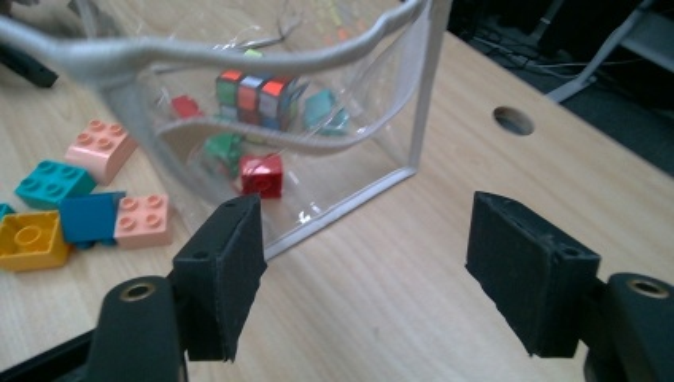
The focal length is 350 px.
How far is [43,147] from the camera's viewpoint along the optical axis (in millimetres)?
279

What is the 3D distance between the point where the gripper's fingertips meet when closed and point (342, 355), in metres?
0.148

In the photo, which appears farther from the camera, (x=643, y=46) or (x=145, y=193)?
(x=643, y=46)

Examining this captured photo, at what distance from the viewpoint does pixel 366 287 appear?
25.2cm

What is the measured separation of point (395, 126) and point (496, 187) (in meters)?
0.117

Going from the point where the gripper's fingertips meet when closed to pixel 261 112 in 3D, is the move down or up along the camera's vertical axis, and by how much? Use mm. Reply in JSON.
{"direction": "up", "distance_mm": 71}

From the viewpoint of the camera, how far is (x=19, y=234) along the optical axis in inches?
8.43

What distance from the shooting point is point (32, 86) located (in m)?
0.316

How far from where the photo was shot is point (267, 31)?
428mm

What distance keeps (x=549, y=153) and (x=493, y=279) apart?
0.354m

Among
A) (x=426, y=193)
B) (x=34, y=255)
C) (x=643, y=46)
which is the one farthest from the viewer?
(x=643, y=46)

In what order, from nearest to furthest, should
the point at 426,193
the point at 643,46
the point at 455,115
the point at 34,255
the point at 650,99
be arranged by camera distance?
the point at 34,255
the point at 426,193
the point at 455,115
the point at 643,46
the point at 650,99

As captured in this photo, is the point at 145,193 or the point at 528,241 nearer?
the point at 528,241

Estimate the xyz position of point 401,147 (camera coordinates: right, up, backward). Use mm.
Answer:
(64, 44, -344)

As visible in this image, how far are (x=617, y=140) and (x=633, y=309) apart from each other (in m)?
1.859

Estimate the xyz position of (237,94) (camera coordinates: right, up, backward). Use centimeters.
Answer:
(-8.0, 7.8, -27.9)

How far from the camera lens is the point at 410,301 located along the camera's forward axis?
251 millimetres

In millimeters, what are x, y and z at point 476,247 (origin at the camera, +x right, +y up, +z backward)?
(38, -16, -95)

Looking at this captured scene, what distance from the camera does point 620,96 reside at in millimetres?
1702

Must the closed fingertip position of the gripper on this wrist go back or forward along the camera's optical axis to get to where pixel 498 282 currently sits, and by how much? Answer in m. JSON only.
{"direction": "back", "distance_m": 0.028}

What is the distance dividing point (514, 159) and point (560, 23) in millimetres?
1849

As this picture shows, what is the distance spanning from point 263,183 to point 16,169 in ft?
0.618

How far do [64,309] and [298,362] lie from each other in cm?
14.8

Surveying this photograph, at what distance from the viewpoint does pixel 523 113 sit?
0.413 m

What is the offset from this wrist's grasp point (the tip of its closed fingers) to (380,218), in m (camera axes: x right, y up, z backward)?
(0.028, -0.017, -0.178)

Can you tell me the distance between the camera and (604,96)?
167.9cm

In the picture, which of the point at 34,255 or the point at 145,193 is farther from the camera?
the point at 145,193
